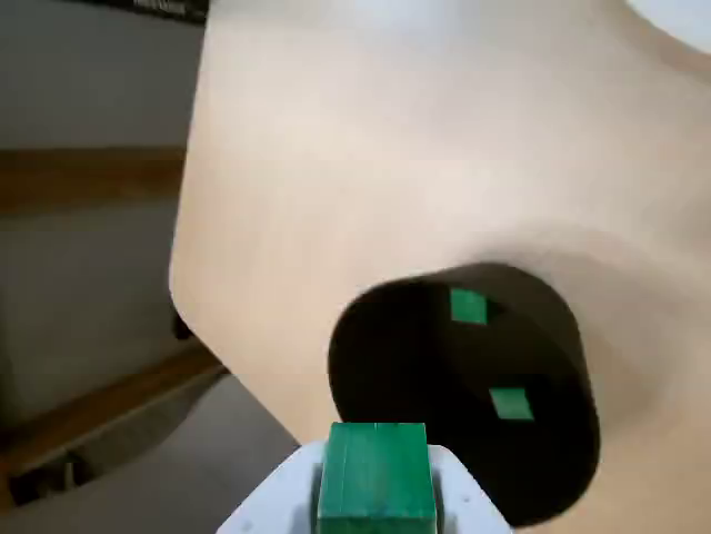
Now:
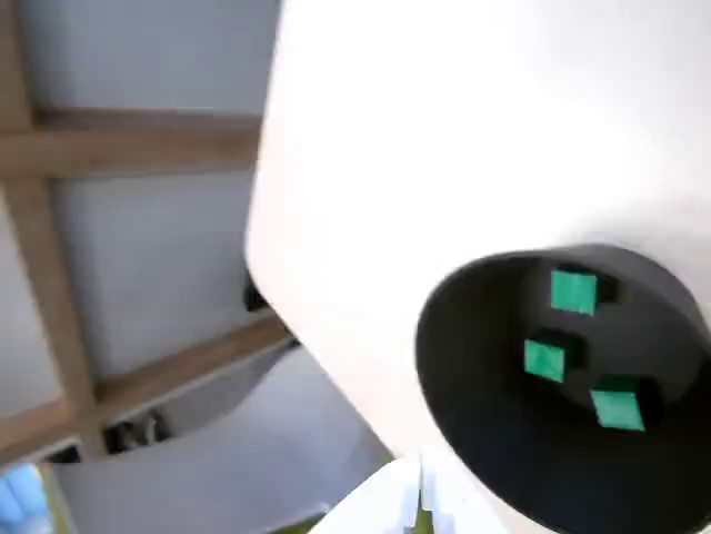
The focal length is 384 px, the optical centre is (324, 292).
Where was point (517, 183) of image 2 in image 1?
[416, 212]
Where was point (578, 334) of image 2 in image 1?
[476, 341]
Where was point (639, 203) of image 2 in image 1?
[512, 229]
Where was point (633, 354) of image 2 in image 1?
[520, 355]
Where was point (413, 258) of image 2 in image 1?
[334, 280]
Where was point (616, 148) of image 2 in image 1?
[491, 184]
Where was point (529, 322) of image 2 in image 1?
[436, 333]
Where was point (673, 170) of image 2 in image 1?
[537, 202]
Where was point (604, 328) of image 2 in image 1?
[496, 335]
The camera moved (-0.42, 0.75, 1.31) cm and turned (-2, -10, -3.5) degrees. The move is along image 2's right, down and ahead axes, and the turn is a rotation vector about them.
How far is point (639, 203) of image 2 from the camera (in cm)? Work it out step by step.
Match in image 1: (512, 229)
Lens distortion: small
With the camera's turn undone = (512, 229) rotated by (2, 10, 3.5) degrees = (610, 222)
Shift in x = 610 − 639 = -29 px
Pixels from centre = 610 − 324 = 286 px
Depth = (focal length × move right − pixels from centre × move ahead) / shift = (384 × (-0.42) − 286 × 1.31) / (-29) = (-161.28 − 374.66) / (-29) = -535.94 / (-29) = 18.5 cm
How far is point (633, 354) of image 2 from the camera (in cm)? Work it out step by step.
Match in image 1: (520, 355)
Lens distortion: small
With the camera's turn undone = (520, 355) rotated by (2, 10, 3.5) degrees = (608, 363)
Shift in x = 608 − 633 = -25 px
Pixels from centre = 608 − 324 = 284 px
Depth = (focal length × move right − pixels from centre × move ahead) / shift = (384 × (-0.42) − 284 × 1.31) / (-25) = (-161.28 − 372.04) / (-25) = -533.32 / (-25) = 21.3 cm
